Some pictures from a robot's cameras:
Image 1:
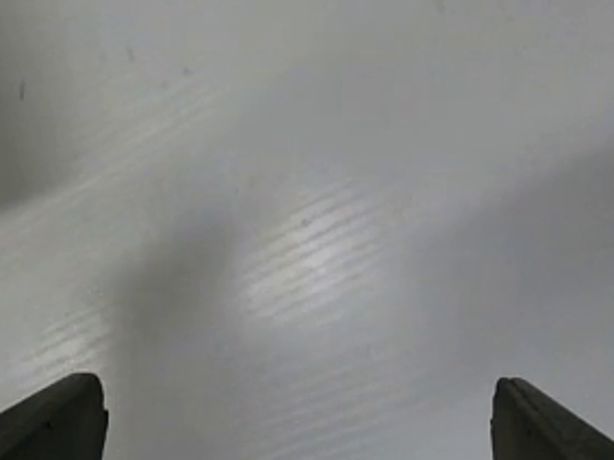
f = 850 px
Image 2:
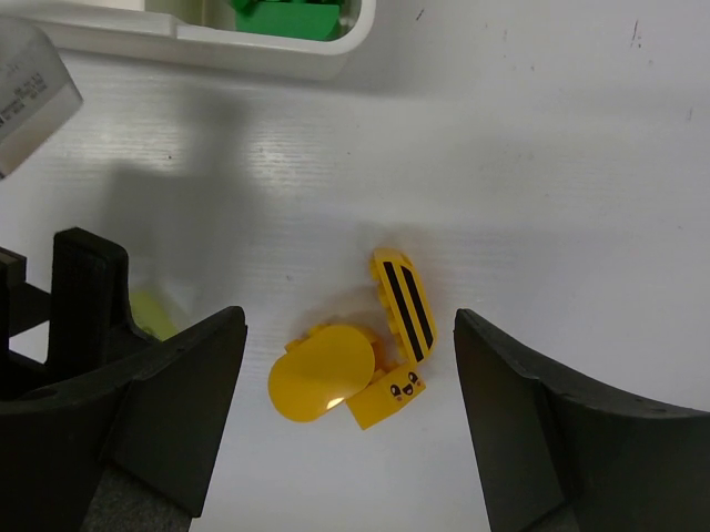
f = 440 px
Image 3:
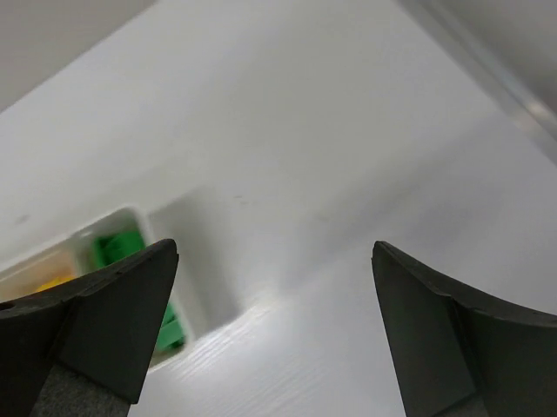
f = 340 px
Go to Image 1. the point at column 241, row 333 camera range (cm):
31.7
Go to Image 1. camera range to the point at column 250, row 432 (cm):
31.8
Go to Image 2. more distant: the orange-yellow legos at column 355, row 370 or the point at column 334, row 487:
point at column 334, row 487
